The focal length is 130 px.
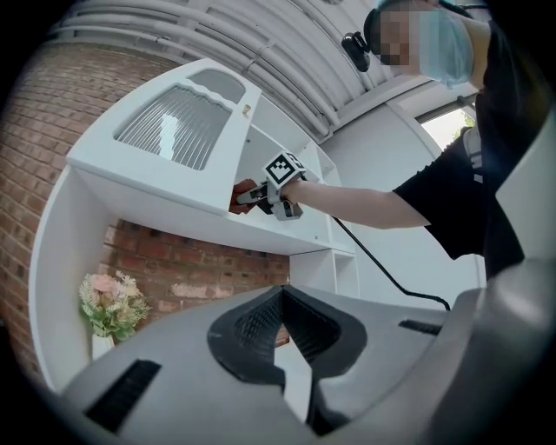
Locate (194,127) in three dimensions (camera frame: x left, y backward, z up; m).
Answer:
(0.178, -0.213, 0.197)

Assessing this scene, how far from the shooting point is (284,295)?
99 millimetres

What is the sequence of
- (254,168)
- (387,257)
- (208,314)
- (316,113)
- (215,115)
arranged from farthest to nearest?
(316,113) > (387,257) > (254,168) > (215,115) > (208,314)

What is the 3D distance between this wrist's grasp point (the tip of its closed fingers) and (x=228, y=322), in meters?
0.065

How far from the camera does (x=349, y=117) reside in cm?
117.9

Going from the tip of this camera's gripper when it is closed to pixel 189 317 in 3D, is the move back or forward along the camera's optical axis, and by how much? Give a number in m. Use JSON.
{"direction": "back", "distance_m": 0.055}

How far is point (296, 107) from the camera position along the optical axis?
98.4 cm

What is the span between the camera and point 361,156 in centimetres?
111.6

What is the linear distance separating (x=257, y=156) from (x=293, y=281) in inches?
21.96

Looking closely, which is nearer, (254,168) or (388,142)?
(254,168)

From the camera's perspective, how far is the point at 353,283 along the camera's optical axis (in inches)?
23.54

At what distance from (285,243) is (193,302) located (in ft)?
1.266

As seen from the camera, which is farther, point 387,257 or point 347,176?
point 347,176

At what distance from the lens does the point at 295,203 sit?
1.084 ft

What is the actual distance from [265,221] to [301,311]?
0.531 m

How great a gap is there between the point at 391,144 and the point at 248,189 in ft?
4.613

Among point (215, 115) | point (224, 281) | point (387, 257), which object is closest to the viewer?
point (215, 115)

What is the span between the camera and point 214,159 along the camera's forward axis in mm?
221

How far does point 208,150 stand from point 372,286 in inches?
47.53

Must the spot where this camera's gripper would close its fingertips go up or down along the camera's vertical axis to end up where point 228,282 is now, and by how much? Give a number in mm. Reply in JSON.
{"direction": "down", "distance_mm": 190}

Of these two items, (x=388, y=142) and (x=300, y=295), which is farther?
(x=388, y=142)

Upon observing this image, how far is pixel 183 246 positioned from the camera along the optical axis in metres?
0.405

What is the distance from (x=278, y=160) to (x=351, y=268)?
65.5cm

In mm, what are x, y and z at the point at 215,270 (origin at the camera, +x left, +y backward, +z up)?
(244, -457, -191)

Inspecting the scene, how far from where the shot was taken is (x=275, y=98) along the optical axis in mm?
936

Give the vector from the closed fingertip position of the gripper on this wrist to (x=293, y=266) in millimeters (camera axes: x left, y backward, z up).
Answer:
(-60, -486, -160)

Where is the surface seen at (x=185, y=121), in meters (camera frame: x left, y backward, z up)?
(0.196, -0.201, 0.210)
